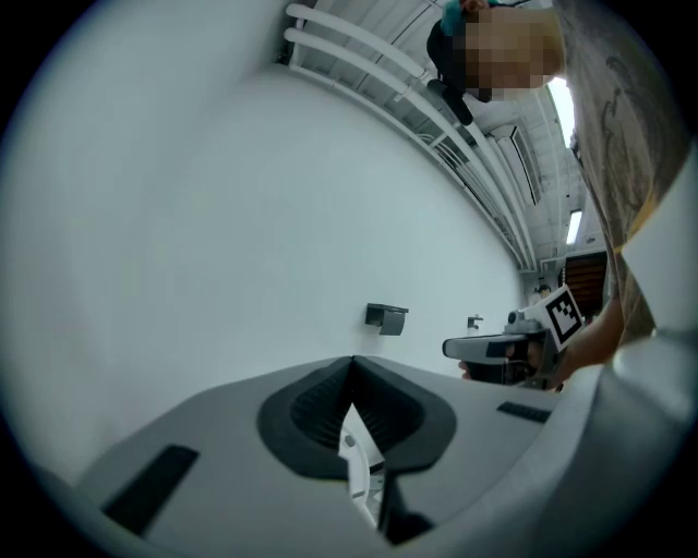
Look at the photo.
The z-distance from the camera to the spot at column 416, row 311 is 35 inches.
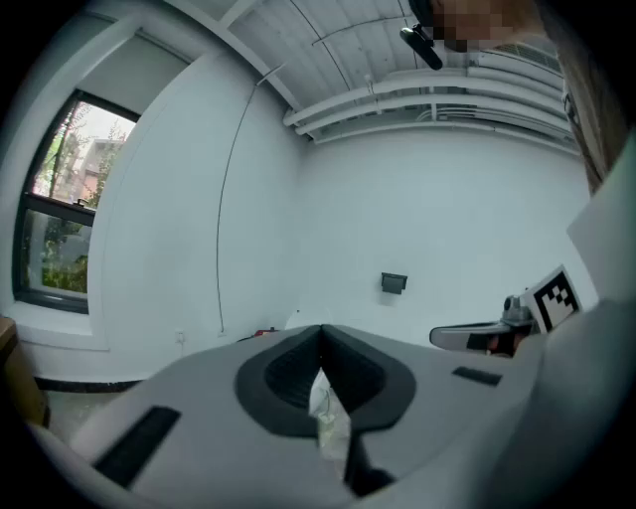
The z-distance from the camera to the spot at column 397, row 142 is 44 inches.
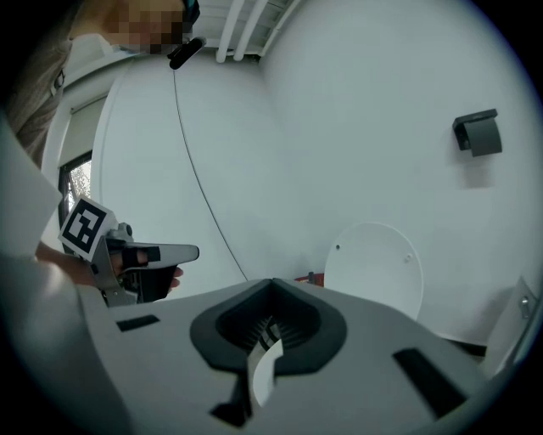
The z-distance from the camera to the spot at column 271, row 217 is 37 inches.
